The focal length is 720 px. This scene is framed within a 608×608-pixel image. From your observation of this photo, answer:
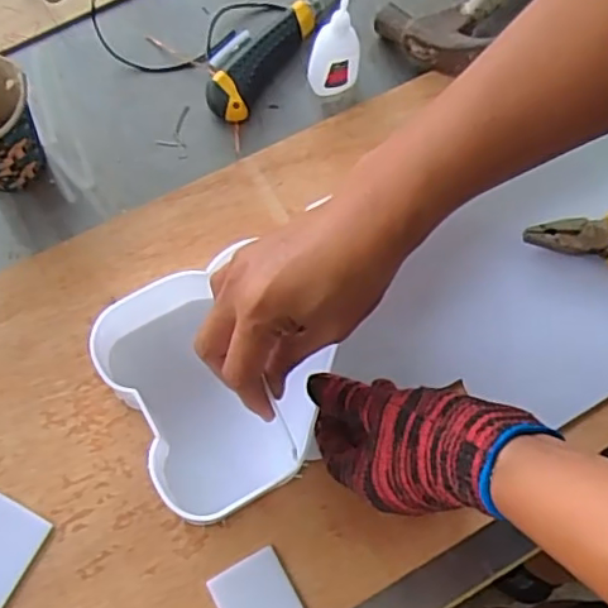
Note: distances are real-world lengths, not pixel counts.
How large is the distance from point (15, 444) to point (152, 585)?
0.14m

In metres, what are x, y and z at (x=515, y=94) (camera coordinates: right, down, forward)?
(0.104, -0.103, 0.357)

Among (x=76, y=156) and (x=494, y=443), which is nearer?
(x=494, y=443)

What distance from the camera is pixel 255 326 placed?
38.5 centimetres

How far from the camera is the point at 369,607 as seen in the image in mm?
480

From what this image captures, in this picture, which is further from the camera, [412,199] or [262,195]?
[262,195]

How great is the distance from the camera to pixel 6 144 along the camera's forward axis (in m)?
0.52

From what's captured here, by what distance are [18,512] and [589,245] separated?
1.509 feet

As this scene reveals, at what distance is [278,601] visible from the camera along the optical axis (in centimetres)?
47.1

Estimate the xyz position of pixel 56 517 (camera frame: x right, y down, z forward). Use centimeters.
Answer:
(-17.0, 14.6, 48.2)

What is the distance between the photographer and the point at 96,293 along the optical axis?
0.54m

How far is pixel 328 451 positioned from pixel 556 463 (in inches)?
6.64

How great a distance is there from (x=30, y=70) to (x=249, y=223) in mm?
248

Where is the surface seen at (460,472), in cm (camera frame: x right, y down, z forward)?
(8.3, 9.0, 38.4)

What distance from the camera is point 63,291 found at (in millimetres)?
538

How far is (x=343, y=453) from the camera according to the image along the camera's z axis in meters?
0.48

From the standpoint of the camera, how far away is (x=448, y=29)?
61.1cm

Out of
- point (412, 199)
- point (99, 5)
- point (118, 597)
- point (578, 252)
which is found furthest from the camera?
point (99, 5)

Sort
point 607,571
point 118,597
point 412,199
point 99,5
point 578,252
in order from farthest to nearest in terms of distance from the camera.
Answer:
1. point 99,5
2. point 578,252
3. point 118,597
4. point 412,199
5. point 607,571

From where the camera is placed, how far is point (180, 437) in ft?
1.66

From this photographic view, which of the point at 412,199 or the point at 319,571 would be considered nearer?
the point at 412,199

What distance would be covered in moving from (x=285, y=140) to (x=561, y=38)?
0.28 metres

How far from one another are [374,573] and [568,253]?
11.08 inches
